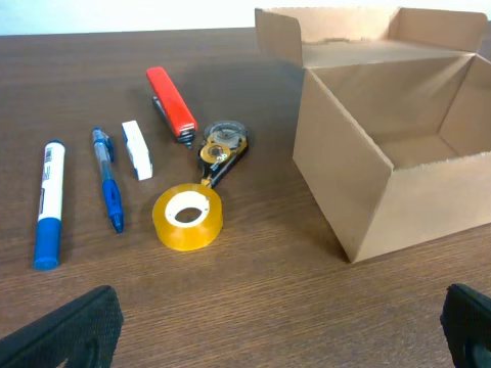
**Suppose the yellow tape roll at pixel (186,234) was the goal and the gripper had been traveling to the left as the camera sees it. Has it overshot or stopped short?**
Stopped short.

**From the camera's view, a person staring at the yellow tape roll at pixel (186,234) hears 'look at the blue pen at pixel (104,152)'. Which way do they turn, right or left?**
Left.

